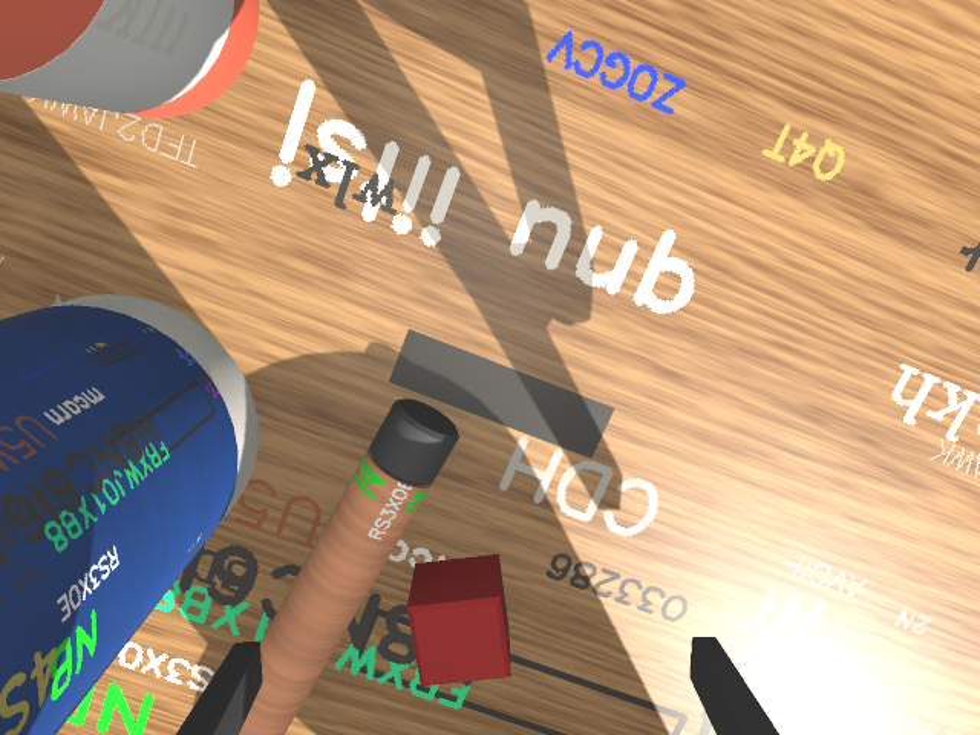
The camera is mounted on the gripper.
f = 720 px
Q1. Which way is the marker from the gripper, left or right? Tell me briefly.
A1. For the marker, it's left.

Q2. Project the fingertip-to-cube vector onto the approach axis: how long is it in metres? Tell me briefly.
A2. 0.008 metres or so.

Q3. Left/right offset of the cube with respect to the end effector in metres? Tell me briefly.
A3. I'd say 0.004 metres left.

